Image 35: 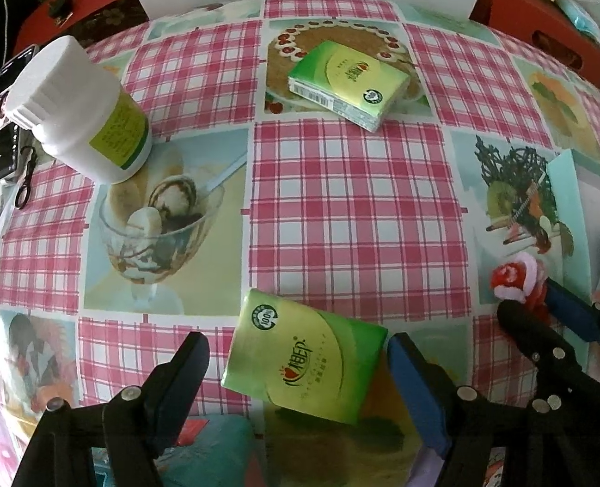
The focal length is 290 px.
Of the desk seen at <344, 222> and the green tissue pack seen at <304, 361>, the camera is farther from the desk.
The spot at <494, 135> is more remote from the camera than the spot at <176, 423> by 3.6 inches.
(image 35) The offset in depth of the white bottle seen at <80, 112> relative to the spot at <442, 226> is -1.9 inches.
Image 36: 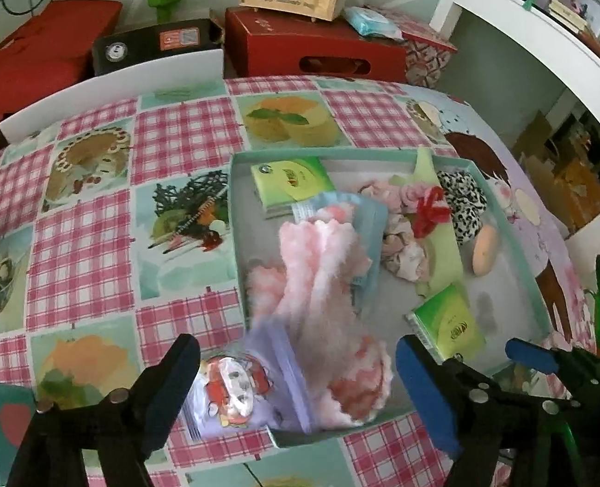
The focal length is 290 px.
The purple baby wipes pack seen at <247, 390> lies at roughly 5.0 inches from the camera.
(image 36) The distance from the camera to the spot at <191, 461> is 5.5 inches.
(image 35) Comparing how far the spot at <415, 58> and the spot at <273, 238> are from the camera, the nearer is the spot at <273, 238>.
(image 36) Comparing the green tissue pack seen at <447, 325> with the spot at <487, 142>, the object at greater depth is the spot at <487, 142>.
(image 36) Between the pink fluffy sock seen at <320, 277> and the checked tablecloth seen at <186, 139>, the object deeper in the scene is the checked tablecloth.
